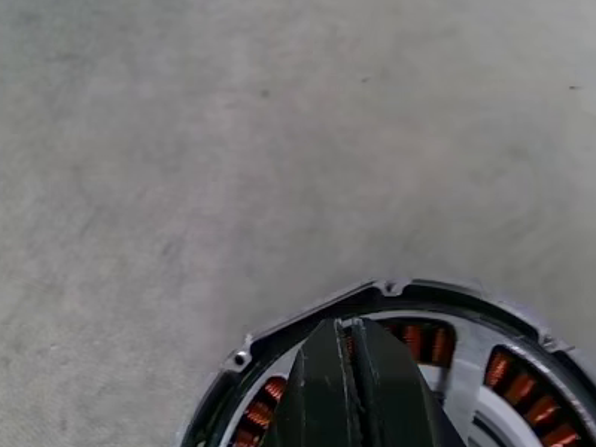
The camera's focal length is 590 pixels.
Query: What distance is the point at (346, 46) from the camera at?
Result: 18.2 centimetres
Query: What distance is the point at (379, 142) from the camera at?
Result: 16.9 centimetres
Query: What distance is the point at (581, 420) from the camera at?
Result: 10.2 centimetres
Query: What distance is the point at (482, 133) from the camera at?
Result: 17.4 centimetres
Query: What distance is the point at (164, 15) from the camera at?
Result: 17.8 centimetres
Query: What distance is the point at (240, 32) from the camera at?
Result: 17.9 centimetres
